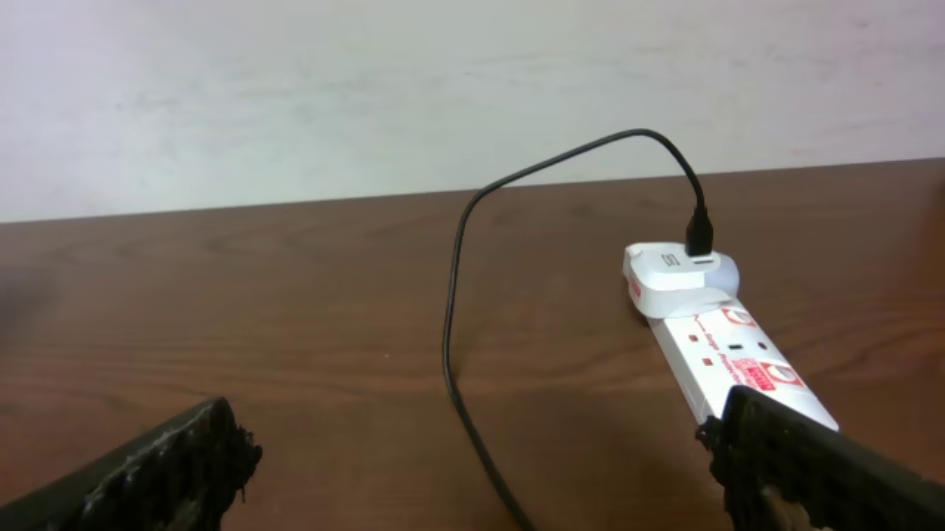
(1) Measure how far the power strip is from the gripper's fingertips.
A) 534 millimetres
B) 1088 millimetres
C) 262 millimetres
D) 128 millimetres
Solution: C
